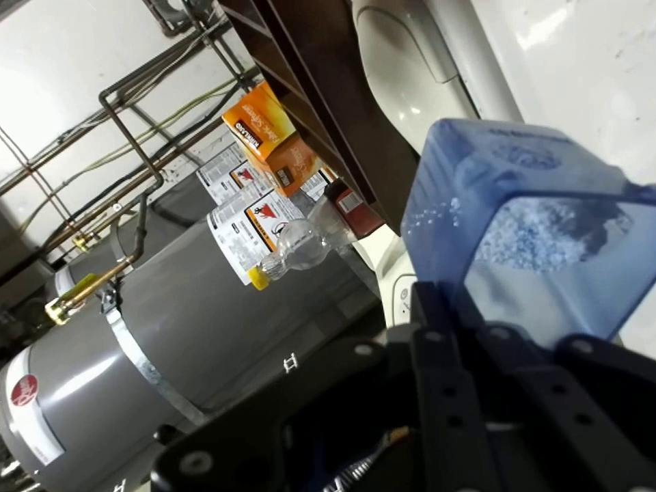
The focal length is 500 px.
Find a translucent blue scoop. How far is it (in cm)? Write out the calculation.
Location: (512, 161)
Edge pixels: (417, 170), (644, 298)
Span in pixels = √((644 - 417)² + (298 - 170)²) = 261 px
Physical span ≈ 8.2 cm
Distance from the camera = focal length · physical span / span in pixels = 500 · 8.2 / 261 = 15.7 cm
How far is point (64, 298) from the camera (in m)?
1.44
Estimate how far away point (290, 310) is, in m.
1.23
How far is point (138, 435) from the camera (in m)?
1.21
